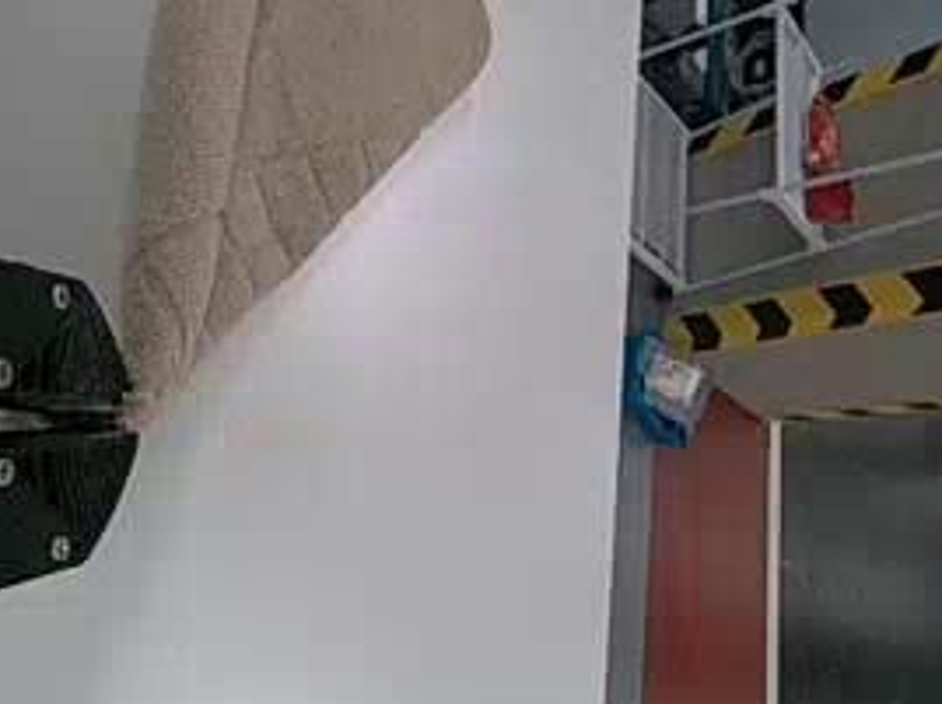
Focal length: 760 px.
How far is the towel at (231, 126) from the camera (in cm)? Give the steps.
Actual size: about 9.8 cm
Edge pixels: (150, 50), (334, 223)
Size in the image = sqrt((334 - 150)^2 + (223 - 50)^2) = 253 px
Distance = focal length * actual size / size in the image = 760 * 9.8 / 253 = 29.4 cm
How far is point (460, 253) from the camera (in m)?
0.40
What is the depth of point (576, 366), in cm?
46.3
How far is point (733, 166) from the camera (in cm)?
224.2
